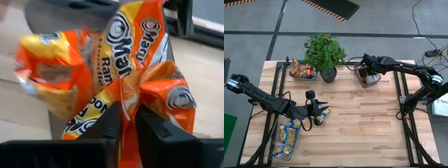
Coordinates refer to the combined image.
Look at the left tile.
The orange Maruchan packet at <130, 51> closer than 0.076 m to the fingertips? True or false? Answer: true
